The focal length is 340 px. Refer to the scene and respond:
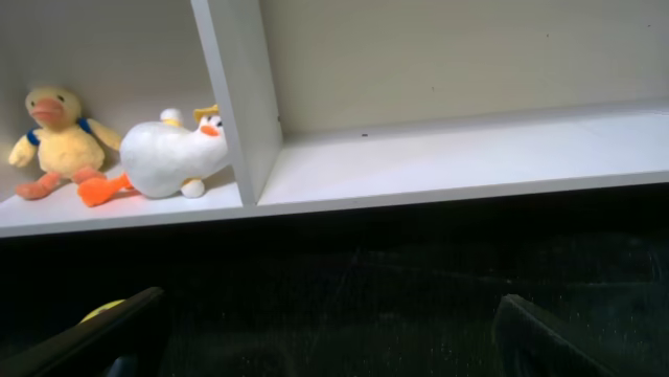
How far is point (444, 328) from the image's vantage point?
28.0 centimetres

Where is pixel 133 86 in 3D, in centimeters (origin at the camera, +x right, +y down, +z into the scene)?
(-25.0, -13.2, 42.7)

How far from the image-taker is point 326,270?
35.9 cm

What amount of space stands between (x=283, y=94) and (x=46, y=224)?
0.291m

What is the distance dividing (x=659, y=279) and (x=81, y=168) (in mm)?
608

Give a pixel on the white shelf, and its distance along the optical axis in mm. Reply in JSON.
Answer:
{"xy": [471, 157], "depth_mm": 352}

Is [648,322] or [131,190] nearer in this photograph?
[648,322]

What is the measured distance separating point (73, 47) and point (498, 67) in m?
0.517

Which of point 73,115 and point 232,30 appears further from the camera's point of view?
point 73,115

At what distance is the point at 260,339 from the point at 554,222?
340mm

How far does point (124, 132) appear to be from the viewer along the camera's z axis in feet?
1.479

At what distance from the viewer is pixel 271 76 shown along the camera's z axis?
1.394ft

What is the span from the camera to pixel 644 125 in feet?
1.242

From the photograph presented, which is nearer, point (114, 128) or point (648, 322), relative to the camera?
point (648, 322)

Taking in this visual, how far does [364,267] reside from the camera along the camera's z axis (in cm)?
35.7

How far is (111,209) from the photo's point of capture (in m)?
0.338

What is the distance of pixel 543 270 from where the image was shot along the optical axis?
0.324 m

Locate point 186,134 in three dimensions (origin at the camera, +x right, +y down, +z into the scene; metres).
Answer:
(-0.139, -0.055, 0.326)
